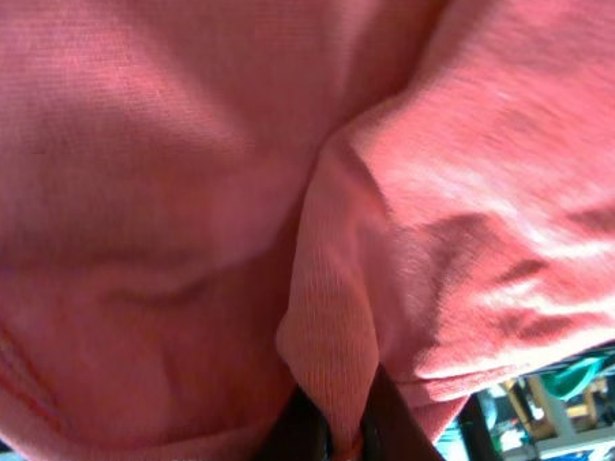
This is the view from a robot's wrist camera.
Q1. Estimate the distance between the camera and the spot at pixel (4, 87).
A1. Roughly 93 millimetres

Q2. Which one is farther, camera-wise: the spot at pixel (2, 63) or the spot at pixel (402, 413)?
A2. The spot at pixel (2, 63)

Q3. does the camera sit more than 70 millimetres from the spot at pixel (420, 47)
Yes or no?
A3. Yes

